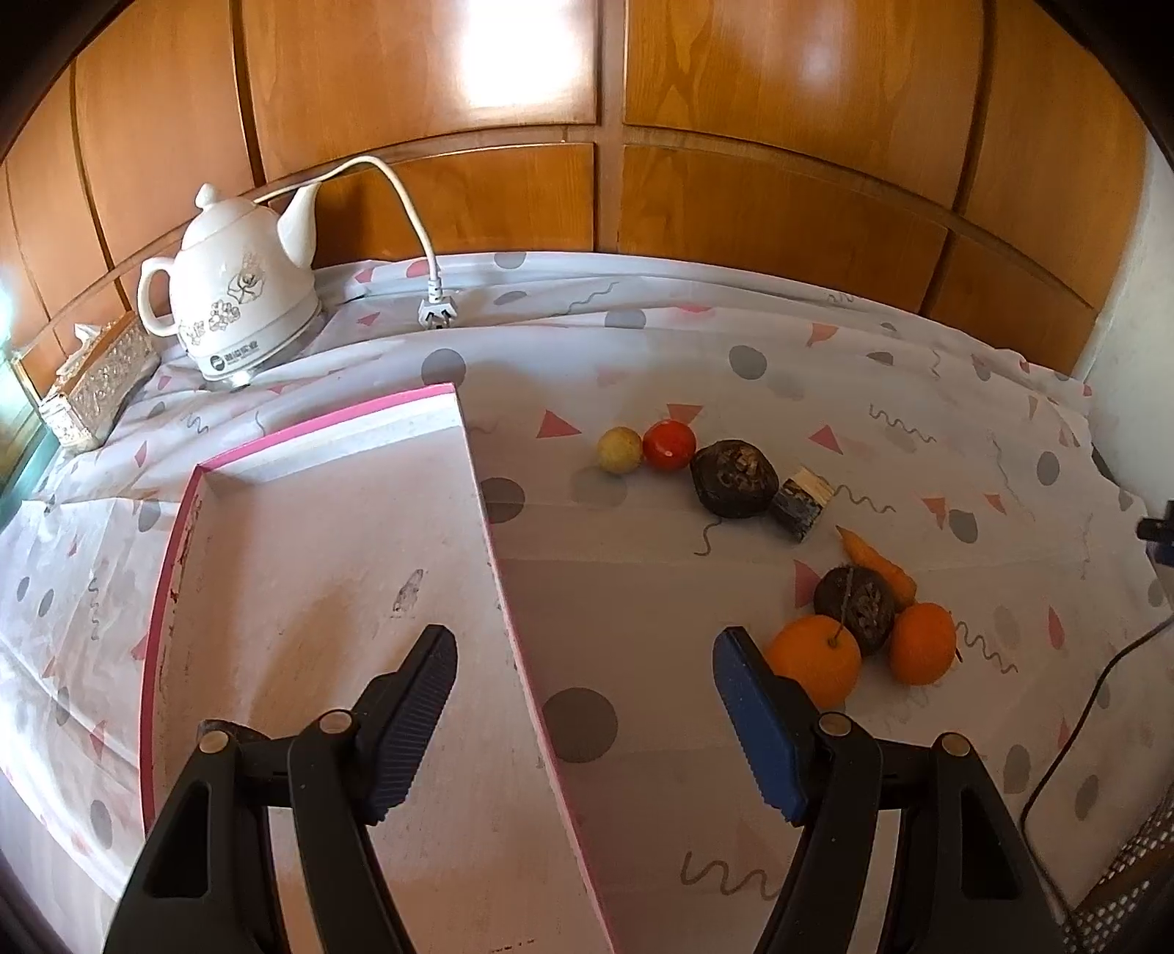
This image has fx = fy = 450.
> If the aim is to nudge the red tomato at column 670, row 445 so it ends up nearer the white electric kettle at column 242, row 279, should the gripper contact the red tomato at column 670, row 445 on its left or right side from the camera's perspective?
right
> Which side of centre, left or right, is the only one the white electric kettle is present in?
left
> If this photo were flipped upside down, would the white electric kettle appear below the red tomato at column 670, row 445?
yes
